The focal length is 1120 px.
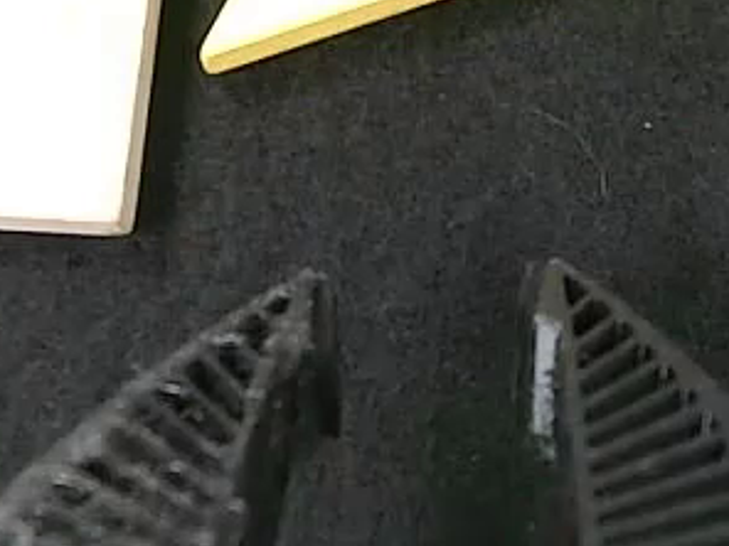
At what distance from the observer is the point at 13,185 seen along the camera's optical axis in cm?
15.8

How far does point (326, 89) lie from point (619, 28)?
4.7cm

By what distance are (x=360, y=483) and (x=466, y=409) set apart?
1.8 cm

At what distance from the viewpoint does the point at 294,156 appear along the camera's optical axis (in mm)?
166

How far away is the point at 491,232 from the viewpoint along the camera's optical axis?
0.545 ft

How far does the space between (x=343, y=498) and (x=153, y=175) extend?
5.4 cm

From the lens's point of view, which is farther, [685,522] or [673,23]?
[673,23]

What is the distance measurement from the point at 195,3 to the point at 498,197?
5.5 cm

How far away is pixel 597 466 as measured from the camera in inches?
4.13

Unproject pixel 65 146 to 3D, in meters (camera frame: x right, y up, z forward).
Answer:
(-0.042, 0.018, 0.159)

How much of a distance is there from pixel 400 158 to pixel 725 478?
0.262 ft

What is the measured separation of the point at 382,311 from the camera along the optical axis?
16.4 centimetres

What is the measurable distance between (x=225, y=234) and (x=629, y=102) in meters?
0.065

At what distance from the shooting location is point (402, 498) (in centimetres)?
15.9

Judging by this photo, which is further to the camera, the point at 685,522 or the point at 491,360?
the point at 491,360

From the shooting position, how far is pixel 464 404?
0.162 m

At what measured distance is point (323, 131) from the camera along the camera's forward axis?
16.7 centimetres

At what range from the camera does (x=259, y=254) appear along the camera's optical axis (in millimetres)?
163

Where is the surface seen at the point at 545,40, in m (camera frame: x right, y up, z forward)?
(0.028, 0.036, 0.171)

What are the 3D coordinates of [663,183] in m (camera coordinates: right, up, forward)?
(0.046, 0.014, 0.168)
